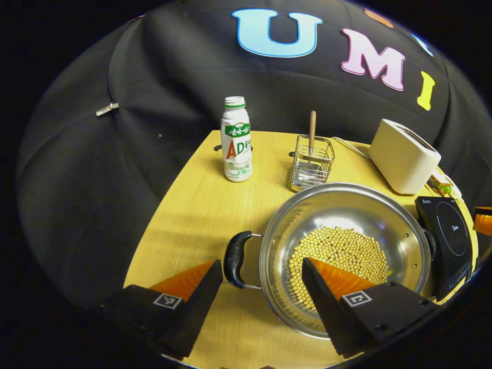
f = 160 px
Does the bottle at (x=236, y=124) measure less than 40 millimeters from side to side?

No.

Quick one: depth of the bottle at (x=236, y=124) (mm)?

About 264 millimeters.

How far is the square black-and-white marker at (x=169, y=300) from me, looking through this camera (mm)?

About 63 millimeters.

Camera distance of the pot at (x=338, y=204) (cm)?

About 27 centimeters.

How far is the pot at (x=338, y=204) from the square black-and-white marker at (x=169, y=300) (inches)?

About 11 inches.

